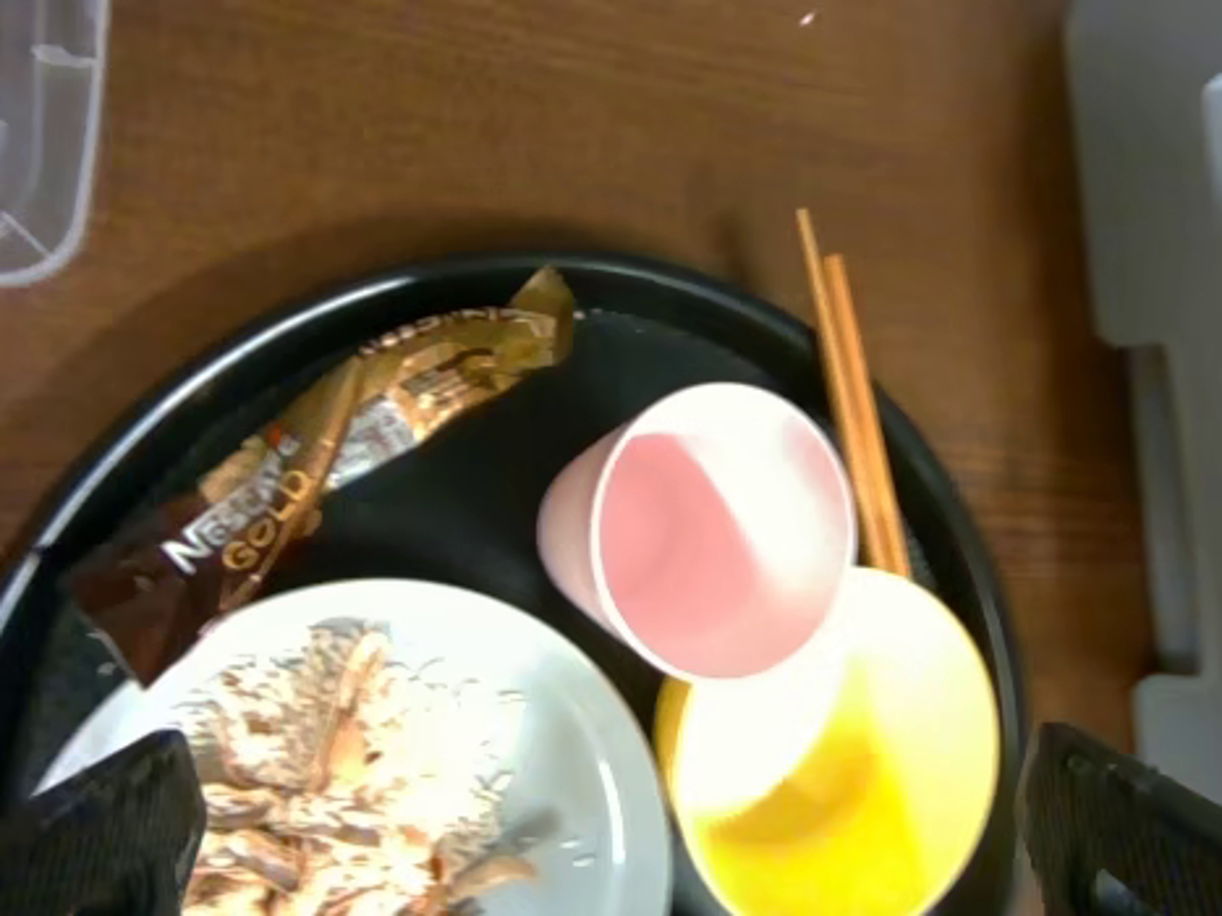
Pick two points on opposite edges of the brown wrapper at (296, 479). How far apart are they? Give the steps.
True size ~ 16.2 cm
Edge pixels: (104, 630), (557, 275)
Size in the image = sqrt((557 - 104)**2 + (630 - 275)**2) = 576 px
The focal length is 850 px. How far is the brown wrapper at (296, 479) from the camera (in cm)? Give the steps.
Distance = focal length * true size / size in the image = 850 * 16.2 / 576 = 23.9 cm
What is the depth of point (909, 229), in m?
0.36
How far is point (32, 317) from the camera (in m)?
0.24
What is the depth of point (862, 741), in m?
0.32
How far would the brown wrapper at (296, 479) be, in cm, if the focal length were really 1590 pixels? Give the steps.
Distance = focal length * true size / size in the image = 1590 * 16.2 / 576 = 44.7 cm
